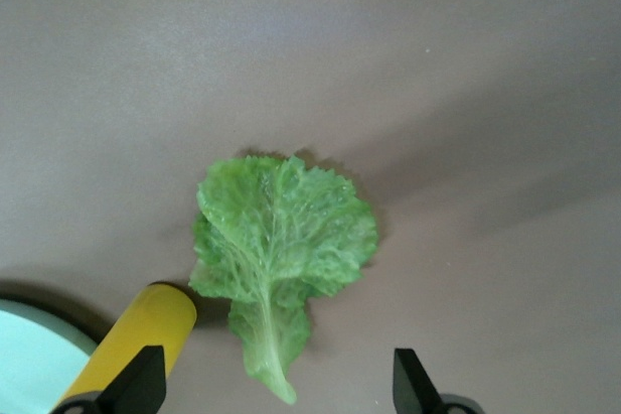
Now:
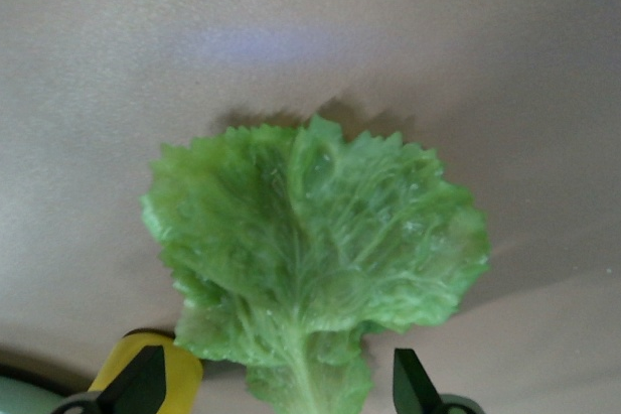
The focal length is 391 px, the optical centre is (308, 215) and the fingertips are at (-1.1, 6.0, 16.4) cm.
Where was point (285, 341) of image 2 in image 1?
[259, 285]
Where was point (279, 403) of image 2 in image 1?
[248, 334]
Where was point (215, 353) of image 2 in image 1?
[214, 291]
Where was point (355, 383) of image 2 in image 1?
[299, 328]
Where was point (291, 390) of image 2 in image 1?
[258, 323]
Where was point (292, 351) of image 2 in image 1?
[262, 292]
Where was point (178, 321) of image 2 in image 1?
[191, 272]
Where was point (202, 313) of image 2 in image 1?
[208, 269]
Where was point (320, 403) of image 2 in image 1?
[275, 336]
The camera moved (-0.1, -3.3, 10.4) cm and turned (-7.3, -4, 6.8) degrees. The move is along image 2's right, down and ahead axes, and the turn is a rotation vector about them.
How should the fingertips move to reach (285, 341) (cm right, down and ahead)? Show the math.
Same point in image 1: (259, 285)
Lens distortion: small
Without the rotation = (259, 285) rotated by (7.3, 4, -6.8) degrees = (293, 238)
Disparity in y = 238 − 341 = -103 px
Pixels from centre = 238 − 215 = 23 px
Depth = (focal length × move down − pixels from centre × move ahead) ÷ disparity = (391 × (-3.3) − 23 × 10.4) ÷ (-103) = (-1290.3 − 239.2) ÷ (-103) = -1529.5 ÷ (-103) = 14.8 cm
Right of the camera = (x − centre x) × depth ÷ focal length = (285 − 308) × 14.8 ÷ 391 = -0.9 cm
Down from the camera = (y − centre y) × depth ÷ focal length = (341 − 215) × 14.8 ÷ 391 = 4.8 cm
Offset = (right, down, depth) − fingertips = (-0.9, 4.8, 14.8) − (-1.1, 6.0, 16.4) = (0.2, -1.2, -1.6) cm
Between the fingers? maybe
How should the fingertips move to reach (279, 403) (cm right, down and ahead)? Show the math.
Same point in image 1: (248, 334)
Lens distortion: small
Without the rotation = (248, 334) rotated by (7.3, 4, -6.8) degrees = (288, 285)
Disparity in y = 285 − 403 = -118 px
Pixels from centre = 285 − 215 = 70 px
Depth = (focal length × move down − pixels from centre × move ahead) ÷ disparity = (391 × (-3.3) − 70 × 10.4) ÷ (-118) = (-1290.3 − 728) ÷ (-118) = -2018.3 ÷ (-118) = 17.1 cm
Right of the camera = (x − centre x) × depth ÷ focal length = (279 − 308) × 17.1 ÷ 391 = -1.3 cm
Down from the camera = (y − centre y) × depth ÷ focal length = (403 − 215) × 17.1 ÷ 391 = 8.2 cm
Offset = (right, down, depth) − fingertips = (-1.3, 8.2, 17.1) − (-1.1, 6.0, 16.4) = (-0.2, 2.2, 0.7) cm
Between the fingers? no
